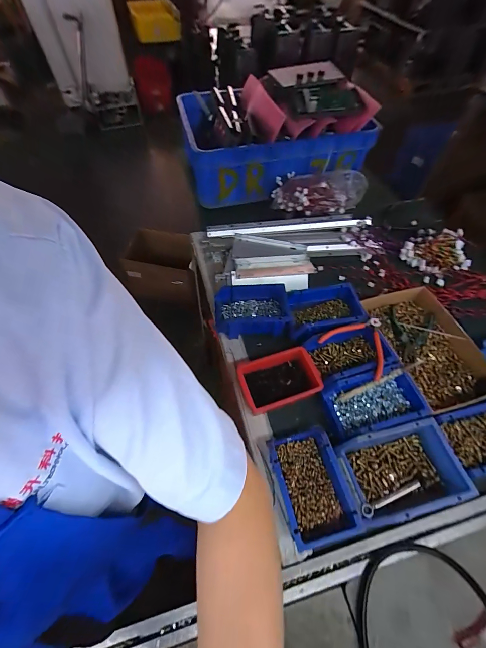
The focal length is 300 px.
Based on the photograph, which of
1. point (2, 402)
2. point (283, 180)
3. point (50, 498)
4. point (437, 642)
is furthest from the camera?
point (283, 180)

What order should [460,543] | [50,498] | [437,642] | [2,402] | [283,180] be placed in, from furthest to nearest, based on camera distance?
[283,180] → [460,543] → [437,642] → [50,498] → [2,402]

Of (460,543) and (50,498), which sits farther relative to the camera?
(460,543)

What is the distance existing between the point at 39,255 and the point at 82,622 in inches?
17.03

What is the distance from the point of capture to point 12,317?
128mm

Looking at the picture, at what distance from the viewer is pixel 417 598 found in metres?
0.46

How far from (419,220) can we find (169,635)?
1.09m

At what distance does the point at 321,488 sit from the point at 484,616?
0.27 metres

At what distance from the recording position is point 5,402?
139 millimetres

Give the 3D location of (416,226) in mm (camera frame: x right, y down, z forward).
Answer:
(513, -289, 881)

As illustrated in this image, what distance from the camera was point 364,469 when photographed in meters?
0.51

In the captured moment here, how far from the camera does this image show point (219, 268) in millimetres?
772

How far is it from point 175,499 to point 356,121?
1072 millimetres

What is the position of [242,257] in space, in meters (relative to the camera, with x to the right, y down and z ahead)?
(-0.002, -0.155, 0.697)

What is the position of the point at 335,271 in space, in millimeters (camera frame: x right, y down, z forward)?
(243, -139, 783)

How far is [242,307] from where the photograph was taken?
2.264 ft

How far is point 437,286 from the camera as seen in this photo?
29.75 inches

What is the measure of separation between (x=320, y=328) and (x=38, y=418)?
531 millimetres

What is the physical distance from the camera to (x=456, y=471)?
0.47m

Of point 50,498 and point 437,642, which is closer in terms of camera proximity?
point 50,498

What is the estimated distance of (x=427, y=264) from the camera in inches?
31.16

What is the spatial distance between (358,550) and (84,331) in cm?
56.7

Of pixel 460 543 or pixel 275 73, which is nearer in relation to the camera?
pixel 460 543
